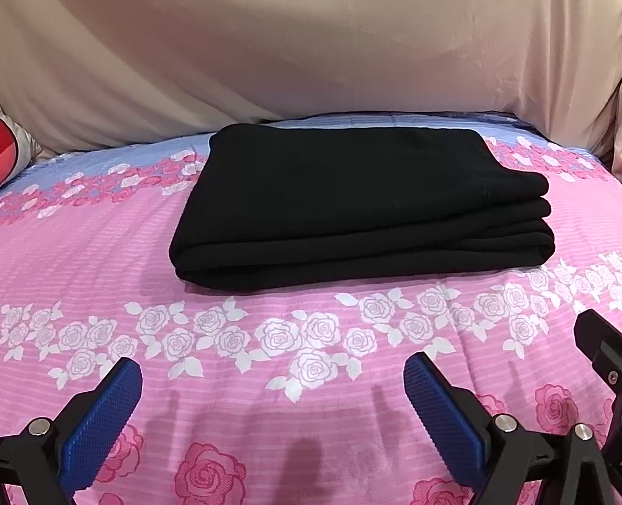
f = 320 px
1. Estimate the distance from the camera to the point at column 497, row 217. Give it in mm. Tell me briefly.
Depth: 215 millimetres.
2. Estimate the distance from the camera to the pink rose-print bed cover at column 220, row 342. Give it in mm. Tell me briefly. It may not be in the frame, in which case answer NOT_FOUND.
Roughly 180 millimetres.
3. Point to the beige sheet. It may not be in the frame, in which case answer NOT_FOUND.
column 246, row 27
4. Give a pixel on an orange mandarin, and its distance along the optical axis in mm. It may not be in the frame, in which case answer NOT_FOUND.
NOT_FOUND
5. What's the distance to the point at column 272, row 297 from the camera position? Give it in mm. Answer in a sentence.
The depth is 210 millimetres.
